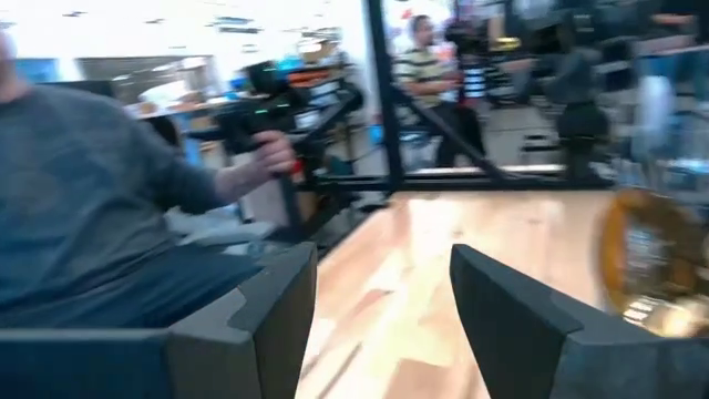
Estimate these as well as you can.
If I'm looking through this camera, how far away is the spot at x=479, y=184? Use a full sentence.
The camera is separated from the spot at x=479, y=184 by 0.743 m.

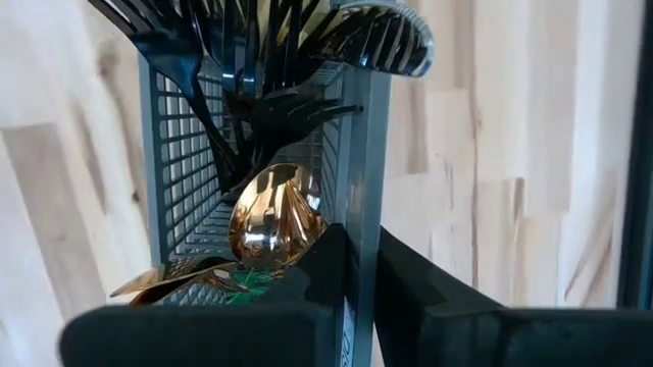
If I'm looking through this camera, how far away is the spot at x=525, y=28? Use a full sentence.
The camera is separated from the spot at x=525, y=28 by 0.269 m.

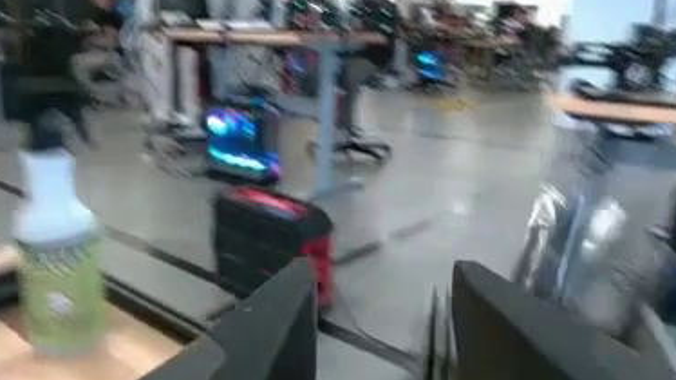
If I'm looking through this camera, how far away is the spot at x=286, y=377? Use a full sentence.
The camera is separated from the spot at x=286, y=377 by 0.071 m.

